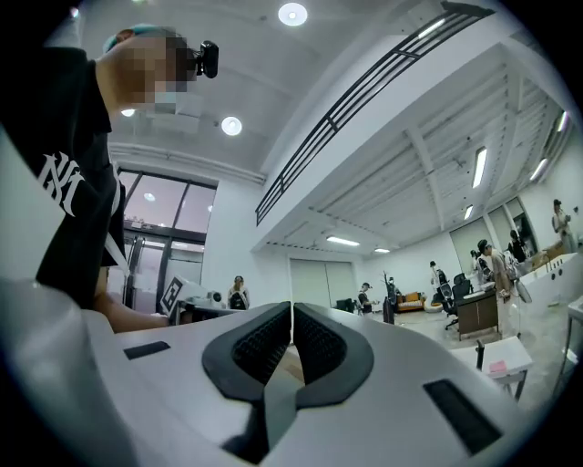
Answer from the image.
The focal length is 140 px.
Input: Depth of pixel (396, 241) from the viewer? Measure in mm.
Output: Approximately 4619 millimetres.
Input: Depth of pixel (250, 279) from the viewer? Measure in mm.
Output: Approximately 3327 millimetres.
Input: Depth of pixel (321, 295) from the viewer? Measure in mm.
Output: Approximately 4469 millimetres.
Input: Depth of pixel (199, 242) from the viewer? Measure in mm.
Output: Approximately 3142 millimetres.
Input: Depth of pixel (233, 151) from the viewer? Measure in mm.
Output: Approximately 3856 millimetres.
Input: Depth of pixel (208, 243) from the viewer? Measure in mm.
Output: Approximately 3107 millimetres.
